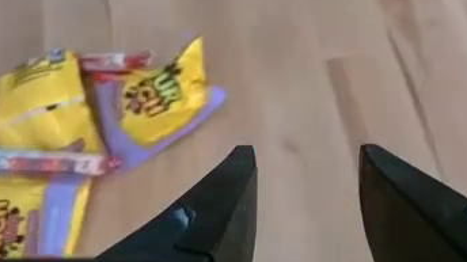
Figure out the length of the yellow Sour Patch packet @ (164, 94). Give it in cm. -> 5.1 cm
Checking: how far is the yellow Sour Patch packet @ (164, 94) from my camera right now (cm)? -> 24.5 cm
For my lab report, what is the width of the yellow Sour Patch packet @ (164, 94) (cm)? -> 3.6 cm
